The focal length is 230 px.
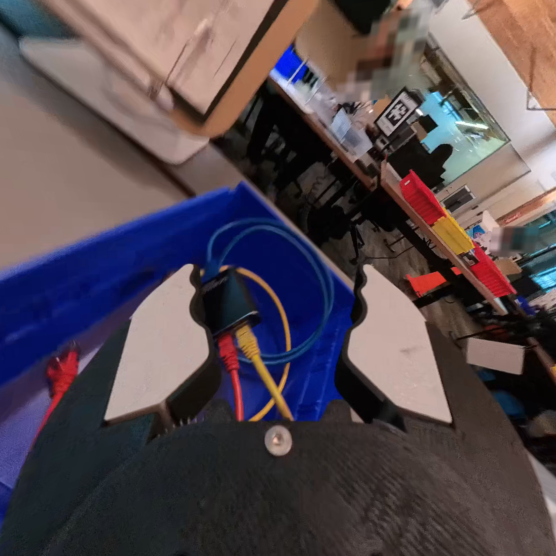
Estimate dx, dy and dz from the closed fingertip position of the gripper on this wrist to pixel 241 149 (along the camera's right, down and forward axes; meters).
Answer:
(-0.335, -1.175, 2.004)

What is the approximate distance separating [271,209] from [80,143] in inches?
9.85

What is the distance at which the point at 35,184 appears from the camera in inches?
9.13

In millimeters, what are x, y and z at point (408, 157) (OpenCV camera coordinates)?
(1202, -1106, 2144)

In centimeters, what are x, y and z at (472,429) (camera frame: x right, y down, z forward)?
(4.6, 3.6, 5.6)

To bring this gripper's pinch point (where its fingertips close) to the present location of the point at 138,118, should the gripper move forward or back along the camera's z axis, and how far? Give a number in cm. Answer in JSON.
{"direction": "forward", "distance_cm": 22.7}

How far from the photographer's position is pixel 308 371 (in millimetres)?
256

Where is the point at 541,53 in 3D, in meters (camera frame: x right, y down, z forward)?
(4.669, -3.972, 4.126)

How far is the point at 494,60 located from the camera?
4.79 metres

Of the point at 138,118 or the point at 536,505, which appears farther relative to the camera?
the point at 138,118

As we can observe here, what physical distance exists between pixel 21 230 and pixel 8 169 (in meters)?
0.07

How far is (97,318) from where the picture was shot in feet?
0.66

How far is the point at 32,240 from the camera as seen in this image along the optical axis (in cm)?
20.7

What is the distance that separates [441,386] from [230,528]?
6.0 cm

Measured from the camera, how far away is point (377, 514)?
4.1 cm

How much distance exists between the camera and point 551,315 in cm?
283.6

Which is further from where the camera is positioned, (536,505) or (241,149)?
(241,149)

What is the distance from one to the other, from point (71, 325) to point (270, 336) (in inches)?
7.90

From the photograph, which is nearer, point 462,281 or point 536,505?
point 536,505

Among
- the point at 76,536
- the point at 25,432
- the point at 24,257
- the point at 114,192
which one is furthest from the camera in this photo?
the point at 114,192

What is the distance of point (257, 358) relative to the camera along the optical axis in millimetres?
165

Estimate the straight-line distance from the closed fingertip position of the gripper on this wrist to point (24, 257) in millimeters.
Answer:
221

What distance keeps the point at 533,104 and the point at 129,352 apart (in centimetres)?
807.9

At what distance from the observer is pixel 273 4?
0.25 metres

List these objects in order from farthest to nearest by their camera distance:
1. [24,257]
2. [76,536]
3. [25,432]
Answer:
[24,257] → [25,432] → [76,536]

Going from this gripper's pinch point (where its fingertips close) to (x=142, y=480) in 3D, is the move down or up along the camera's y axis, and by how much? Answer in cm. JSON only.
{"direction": "down", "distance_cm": 4.6}

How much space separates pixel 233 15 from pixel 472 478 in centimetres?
39.2
